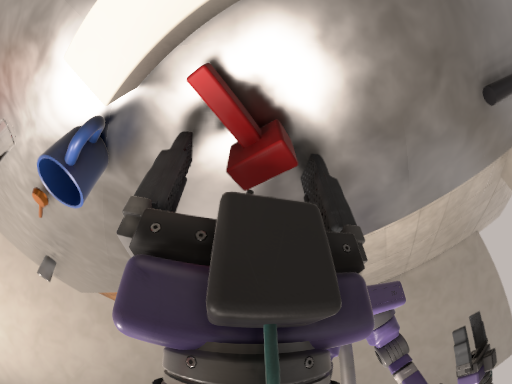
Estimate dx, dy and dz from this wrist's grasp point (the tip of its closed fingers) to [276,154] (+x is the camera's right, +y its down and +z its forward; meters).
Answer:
(0.016, 0.008, -0.048)

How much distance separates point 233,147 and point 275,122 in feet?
0.11

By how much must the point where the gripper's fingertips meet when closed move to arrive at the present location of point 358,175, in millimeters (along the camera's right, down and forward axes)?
(103, 13, 14)

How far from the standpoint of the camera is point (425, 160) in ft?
0.50

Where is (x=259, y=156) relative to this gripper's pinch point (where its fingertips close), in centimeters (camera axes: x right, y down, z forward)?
(0.6, 0.9, -4.7)

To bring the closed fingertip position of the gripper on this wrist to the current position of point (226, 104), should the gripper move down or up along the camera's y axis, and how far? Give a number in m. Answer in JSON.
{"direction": "up", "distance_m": 0.019}

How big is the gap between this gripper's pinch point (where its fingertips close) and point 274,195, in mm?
51

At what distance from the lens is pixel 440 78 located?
92mm

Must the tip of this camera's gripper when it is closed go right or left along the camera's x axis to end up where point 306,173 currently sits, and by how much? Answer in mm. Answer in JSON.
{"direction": "right", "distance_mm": 46}

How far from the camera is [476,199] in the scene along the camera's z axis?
1601mm

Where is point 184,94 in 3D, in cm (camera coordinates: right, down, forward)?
(-5.0, -6.8, 11.8)

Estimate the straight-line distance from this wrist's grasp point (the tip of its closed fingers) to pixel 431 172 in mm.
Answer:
212

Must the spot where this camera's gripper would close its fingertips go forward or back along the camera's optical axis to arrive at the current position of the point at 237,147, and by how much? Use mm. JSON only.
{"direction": "back", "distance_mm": 28}

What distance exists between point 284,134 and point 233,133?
3.1 cm

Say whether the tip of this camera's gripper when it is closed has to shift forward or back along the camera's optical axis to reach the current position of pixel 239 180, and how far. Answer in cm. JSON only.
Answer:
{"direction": "back", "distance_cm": 3.5}

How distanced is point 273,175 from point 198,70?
0.245ft

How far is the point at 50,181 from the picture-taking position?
0.357ft

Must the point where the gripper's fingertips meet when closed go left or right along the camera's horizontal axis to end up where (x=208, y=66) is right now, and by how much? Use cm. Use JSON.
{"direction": "left", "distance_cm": 2.1}

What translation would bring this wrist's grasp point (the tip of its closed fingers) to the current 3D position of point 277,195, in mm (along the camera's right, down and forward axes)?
(25, 33, 32)

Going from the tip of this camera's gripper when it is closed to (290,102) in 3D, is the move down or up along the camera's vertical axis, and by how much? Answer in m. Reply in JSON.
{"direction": "up", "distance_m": 0.033}
